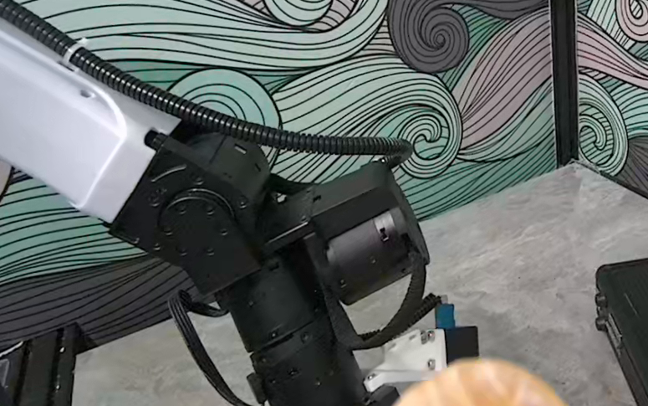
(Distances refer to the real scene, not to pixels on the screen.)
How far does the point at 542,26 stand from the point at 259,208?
0.683 metres

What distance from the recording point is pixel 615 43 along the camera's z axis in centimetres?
77.7

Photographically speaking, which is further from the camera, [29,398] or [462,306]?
[29,398]

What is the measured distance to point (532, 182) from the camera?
2.797ft

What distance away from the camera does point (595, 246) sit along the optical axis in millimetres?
683

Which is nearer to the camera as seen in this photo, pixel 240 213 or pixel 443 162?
pixel 240 213

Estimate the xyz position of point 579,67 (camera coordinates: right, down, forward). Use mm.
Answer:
(437, -216, 881)

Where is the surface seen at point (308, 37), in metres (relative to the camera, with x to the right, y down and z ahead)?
(-0.015, -0.205, 0.759)

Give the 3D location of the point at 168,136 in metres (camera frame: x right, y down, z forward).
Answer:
(-0.078, -0.036, 0.340)

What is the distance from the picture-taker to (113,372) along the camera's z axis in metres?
0.700

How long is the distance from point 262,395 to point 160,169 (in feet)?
0.468

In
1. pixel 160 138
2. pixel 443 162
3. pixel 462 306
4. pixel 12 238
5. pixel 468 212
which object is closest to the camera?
pixel 160 138

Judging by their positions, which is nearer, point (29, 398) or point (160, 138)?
point (160, 138)

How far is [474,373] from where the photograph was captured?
0.091 meters

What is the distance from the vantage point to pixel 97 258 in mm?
787

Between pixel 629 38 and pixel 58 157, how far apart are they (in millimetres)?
743

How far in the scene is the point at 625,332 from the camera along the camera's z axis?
1.523ft

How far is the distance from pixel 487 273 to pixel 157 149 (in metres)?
0.455

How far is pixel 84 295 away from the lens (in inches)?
31.45

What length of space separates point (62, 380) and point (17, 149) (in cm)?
42.2

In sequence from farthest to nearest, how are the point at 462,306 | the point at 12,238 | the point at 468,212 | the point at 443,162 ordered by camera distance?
the point at 443,162 > the point at 468,212 > the point at 12,238 > the point at 462,306

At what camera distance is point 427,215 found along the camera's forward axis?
906 mm
